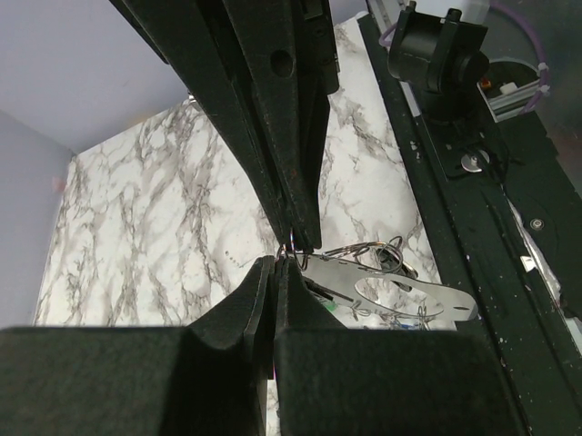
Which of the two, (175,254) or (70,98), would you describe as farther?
(70,98)

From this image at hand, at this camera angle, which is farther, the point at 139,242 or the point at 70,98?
the point at 70,98

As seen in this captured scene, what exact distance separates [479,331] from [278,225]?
0.986 ft

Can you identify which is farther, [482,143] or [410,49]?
[482,143]

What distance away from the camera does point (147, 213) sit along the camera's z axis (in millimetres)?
639

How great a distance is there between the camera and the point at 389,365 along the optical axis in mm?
31

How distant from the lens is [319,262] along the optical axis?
0.169 meters

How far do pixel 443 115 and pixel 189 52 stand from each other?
39.1 cm

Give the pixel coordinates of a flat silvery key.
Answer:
[401, 289]

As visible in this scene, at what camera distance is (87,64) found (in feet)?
2.208

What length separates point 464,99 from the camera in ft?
1.346

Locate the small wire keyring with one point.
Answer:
[291, 245]

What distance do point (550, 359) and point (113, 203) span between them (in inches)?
28.27

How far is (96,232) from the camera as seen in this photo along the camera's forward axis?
0.683 meters

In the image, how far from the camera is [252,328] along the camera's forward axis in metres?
0.077

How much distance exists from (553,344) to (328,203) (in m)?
0.286

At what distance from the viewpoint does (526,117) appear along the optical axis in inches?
16.29

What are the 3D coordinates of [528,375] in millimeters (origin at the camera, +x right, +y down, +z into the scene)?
(215, 141, 323)

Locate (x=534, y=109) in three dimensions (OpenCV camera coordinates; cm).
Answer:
(28.2, -13.3, 41.3)
